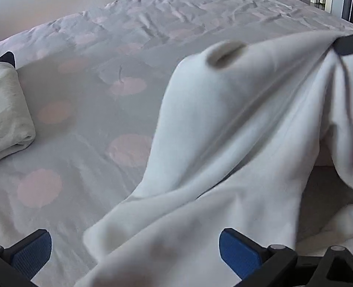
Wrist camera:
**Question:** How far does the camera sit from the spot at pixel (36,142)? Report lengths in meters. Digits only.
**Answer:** 0.432

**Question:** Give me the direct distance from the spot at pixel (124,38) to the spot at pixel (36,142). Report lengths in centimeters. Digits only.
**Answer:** 42.6

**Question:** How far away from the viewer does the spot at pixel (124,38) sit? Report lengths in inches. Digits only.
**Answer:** 28.6

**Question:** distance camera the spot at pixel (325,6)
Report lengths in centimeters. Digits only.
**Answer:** 172.3

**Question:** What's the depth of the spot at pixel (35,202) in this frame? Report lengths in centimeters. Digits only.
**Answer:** 34.5

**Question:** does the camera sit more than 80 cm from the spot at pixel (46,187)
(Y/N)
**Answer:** N

